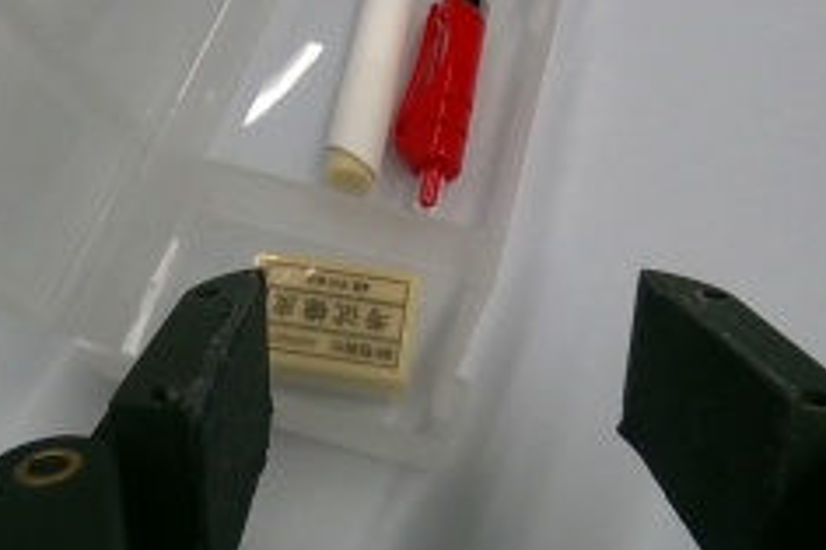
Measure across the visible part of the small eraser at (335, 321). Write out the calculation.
True size ≈ 2.3 cm
Endpoints: (329, 386), (340, 268)
Apparent size = √((340 - 329)² + (386 - 268)²) = 119 px
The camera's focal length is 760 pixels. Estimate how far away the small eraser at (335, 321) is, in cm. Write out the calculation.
Depth = focal length × true size / apparent size = 760 × 2.3 / 119 = 14.7 cm
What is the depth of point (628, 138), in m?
0.181
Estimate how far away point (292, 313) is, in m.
0.147
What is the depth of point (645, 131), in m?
0.182
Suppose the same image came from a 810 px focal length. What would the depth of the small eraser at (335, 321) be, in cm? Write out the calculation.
Depth = focal length × true size / apparent size = 810 × 2.3 / 119 = 15.7 cm
